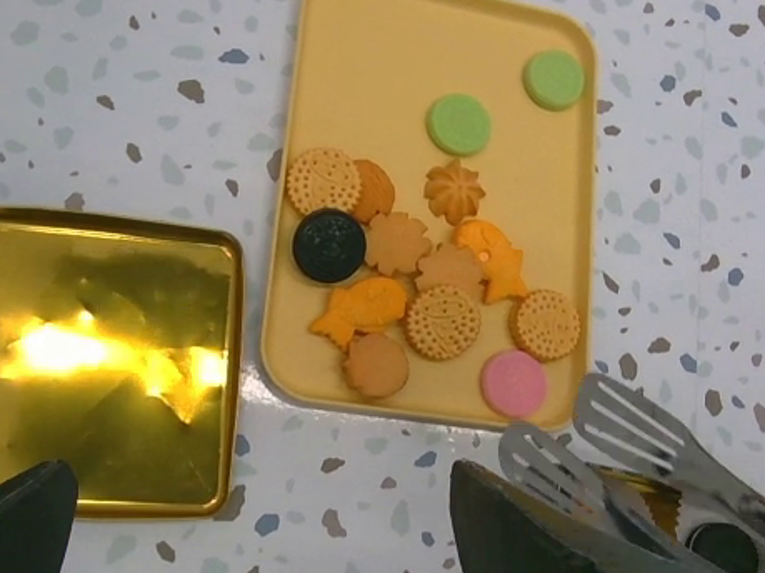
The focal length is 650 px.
From the camera's perspective, should a hand pushing the round lattice biscuit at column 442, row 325 sideways toward the gripper start on its right or left side?
A) right
B) left
Answer: A) right
Treating the image as a 2D array with row 0 at the bottom, is the round lattice biscuit in a higher-numbered row than the black cookie at column 330, row 239?
A) yes
B) no
Answer: B) no
If this photo were mirrored horizontally, on which side of the gripper would the round lattice biscuit appear, left or right?
A) right
B) left
Answer: B) left
